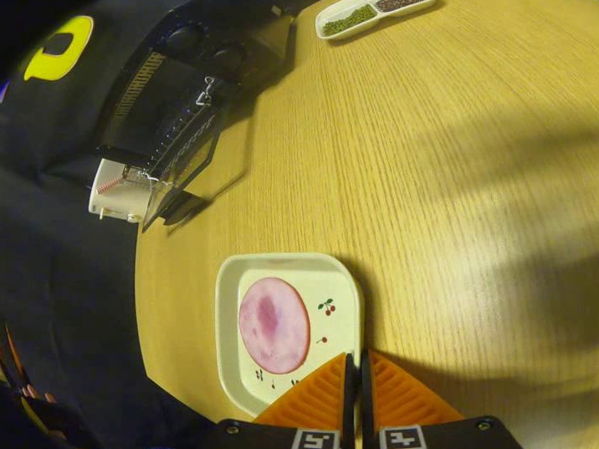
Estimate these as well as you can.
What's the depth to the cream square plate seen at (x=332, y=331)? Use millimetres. Close to 149 millimetres.
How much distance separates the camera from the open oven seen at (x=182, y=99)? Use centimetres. The camera is 41.8 centimetres from the open oven seen at (x=182, y=99).
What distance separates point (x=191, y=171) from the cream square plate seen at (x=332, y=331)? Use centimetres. Estimated: 22.6 centimetres.
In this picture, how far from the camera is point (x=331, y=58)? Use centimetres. Roughly 23.3 centimetres.
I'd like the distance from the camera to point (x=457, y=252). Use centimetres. Around 11.3 centimetres.
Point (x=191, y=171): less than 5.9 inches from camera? no
